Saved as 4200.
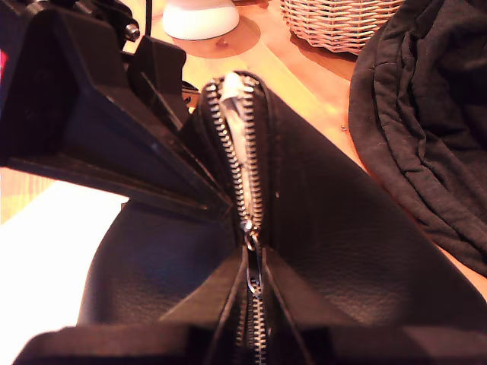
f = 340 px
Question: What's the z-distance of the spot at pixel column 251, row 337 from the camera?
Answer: 4.9 inches

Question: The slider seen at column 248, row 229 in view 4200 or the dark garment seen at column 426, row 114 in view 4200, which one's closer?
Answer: The slider

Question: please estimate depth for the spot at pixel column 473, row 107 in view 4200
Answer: 12.6 inches

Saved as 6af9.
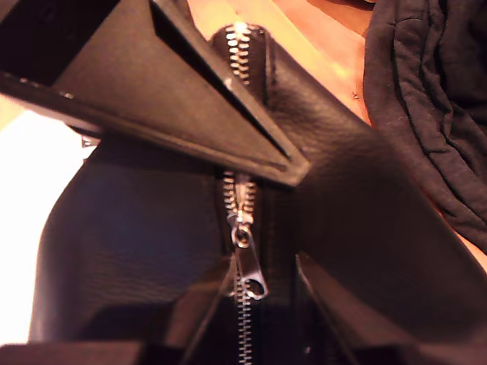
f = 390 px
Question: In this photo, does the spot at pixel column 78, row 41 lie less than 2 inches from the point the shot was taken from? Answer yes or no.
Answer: No

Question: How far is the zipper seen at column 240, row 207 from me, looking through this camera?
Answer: 4.5 inches

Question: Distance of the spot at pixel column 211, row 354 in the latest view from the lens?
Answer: 3.8 inches

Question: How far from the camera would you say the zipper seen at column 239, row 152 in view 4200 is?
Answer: 4.5 inches

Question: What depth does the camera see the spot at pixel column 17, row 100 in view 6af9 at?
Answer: 3.9 inches

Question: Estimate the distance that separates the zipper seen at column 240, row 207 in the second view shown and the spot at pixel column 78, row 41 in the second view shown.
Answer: 2.4 inches

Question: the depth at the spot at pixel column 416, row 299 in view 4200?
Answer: 5.0 inches

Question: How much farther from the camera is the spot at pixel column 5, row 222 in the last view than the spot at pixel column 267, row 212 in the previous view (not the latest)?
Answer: 6.2 inches

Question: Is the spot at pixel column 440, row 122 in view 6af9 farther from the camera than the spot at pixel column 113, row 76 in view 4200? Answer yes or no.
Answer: Yes

